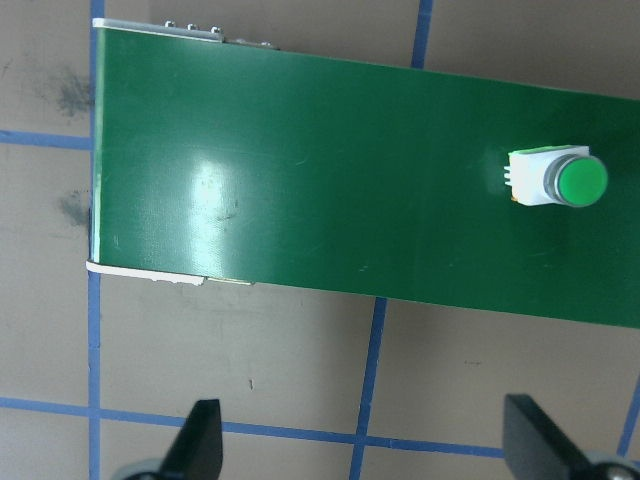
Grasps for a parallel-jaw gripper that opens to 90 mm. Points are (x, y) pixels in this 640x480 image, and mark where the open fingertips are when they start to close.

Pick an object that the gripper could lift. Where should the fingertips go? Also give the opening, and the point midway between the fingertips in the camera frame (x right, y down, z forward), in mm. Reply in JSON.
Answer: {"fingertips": [[551, 113], [561, 232]], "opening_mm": 74, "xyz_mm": [141, -38, 282]}

